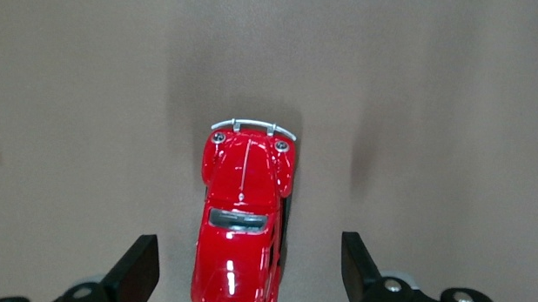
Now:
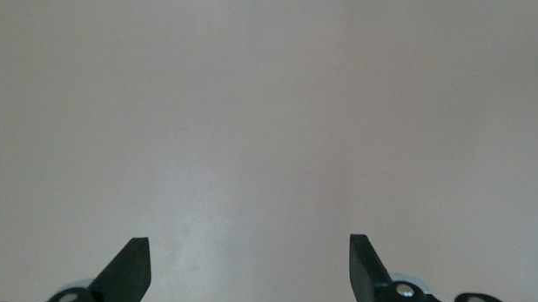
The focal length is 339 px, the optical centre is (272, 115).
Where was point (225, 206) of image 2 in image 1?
out of view
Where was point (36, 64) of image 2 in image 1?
out of view
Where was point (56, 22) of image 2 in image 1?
out of view
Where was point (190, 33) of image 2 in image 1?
out of view
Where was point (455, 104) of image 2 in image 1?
out of view
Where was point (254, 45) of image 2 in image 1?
out of view
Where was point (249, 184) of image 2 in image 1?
out of view
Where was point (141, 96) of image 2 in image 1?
out of view
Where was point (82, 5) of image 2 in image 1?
out of view
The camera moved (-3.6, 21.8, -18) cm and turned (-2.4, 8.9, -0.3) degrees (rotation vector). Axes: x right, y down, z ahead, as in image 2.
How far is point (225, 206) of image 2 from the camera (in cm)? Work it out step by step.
Same point in image 1: out of view, so can't triangulate
Estimated depth ≈ 39.8 cm
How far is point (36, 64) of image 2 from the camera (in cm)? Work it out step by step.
Same point in image 1: out of view, so can't triangulate
Estimated depth ≈ 35.6 cm
